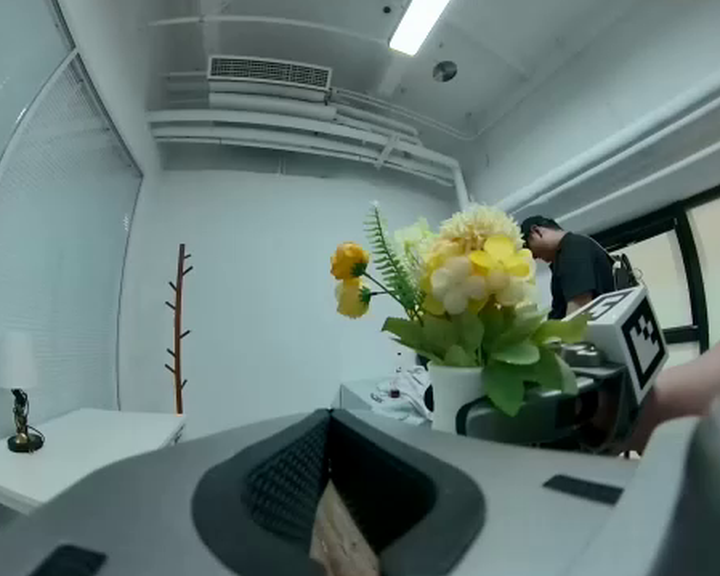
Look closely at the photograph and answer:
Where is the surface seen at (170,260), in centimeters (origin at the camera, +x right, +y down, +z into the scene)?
(-153.1, -22.8, 161.1)

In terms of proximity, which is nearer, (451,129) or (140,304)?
(140,304)

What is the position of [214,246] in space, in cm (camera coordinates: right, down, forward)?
(-120.6, -35.4, 177.5)

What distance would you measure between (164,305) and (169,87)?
1980mm

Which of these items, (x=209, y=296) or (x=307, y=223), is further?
(x=307, y=223)

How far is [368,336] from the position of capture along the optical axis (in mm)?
2152

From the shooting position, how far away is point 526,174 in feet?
6.201

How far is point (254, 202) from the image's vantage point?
1.980m

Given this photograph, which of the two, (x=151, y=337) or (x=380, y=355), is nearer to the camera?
(x=151, y=337)

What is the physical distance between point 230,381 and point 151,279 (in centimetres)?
104.9

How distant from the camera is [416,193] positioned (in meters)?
2.732

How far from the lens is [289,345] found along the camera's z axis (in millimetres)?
1867

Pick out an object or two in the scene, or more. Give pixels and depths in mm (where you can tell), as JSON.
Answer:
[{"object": "white table", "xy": [69, 448]}, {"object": "flowers", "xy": [469, 279]}, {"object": "bare coat tree", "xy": [177, 344], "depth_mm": 1210}]

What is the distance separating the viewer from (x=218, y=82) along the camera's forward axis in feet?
4.266

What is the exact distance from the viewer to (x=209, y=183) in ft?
6.073

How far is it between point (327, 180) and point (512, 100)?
6.850ft

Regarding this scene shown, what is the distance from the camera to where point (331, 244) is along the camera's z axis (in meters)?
2.181

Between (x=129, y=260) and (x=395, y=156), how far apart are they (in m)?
2.519
